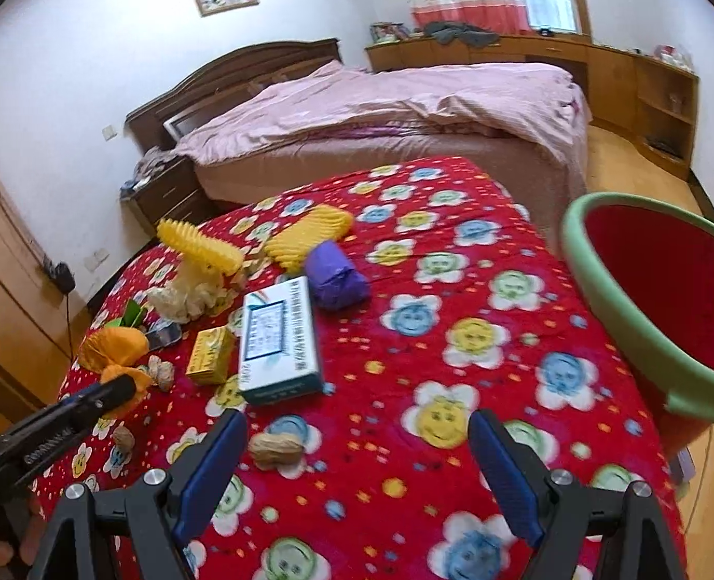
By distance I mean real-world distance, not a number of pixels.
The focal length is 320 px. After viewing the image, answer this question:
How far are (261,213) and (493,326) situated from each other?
323 millimetres

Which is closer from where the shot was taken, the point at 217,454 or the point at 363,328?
the point at 217,454

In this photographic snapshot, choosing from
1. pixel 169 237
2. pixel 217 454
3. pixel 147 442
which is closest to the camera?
pixel 217 454

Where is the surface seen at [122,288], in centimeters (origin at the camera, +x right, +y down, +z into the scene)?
(-36.0, -1.4, 39.6)

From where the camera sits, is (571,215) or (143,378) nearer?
(143,378)

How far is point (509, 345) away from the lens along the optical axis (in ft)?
0.551

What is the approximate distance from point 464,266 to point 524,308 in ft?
0.190

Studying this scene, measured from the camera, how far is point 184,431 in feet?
0.593

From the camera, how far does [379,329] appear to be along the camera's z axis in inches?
8.07

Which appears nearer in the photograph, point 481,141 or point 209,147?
point 481,141

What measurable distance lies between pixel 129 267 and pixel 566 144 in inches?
36.97

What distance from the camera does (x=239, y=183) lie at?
1.458m

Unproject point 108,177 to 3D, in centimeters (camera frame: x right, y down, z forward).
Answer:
(-155.4, -77.3, 147.4)

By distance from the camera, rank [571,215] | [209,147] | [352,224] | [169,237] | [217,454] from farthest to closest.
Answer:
[209,147] > [352,224] > [169,237] > [571,215] > [217,454]

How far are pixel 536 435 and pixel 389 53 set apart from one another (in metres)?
3.704

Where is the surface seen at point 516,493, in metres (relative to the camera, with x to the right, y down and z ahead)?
(0.043, 0.053, 0.064)

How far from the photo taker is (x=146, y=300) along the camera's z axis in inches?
13.27

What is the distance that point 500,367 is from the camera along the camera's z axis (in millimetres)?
160

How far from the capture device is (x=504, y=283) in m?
0.203

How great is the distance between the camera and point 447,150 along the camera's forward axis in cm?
76.8

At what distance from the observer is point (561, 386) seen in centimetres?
14.0

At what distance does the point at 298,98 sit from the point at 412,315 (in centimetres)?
211.7
